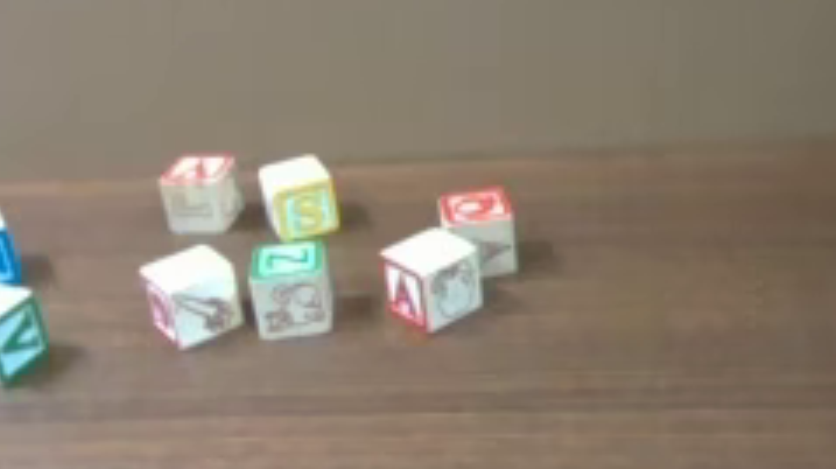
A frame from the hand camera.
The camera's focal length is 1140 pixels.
Input: In this image, is the cream cube near x=190, y=285 narrower than 2 cm?
Output: Nope
Input: Compute the depth of the cream cube near x=190, y=285 in camera coordinates. (in cm)
Output: 46.7
